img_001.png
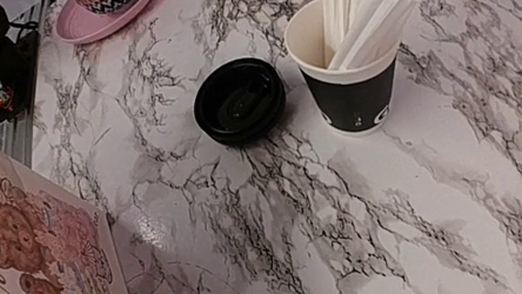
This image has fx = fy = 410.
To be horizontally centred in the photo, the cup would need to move left.
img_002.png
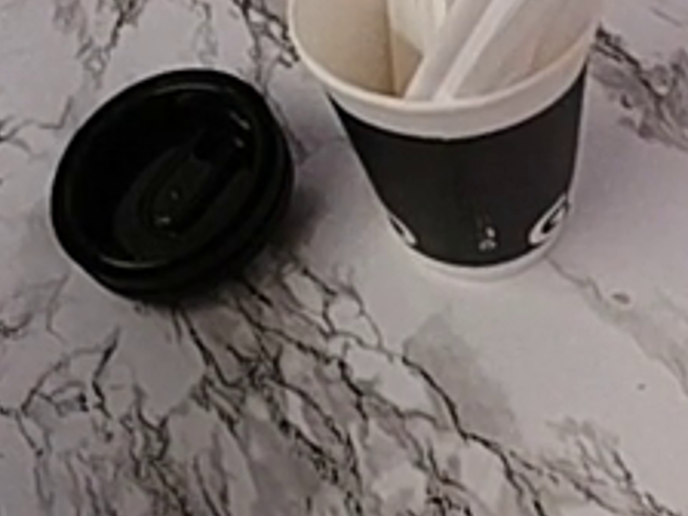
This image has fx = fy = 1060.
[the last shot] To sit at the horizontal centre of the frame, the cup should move left.
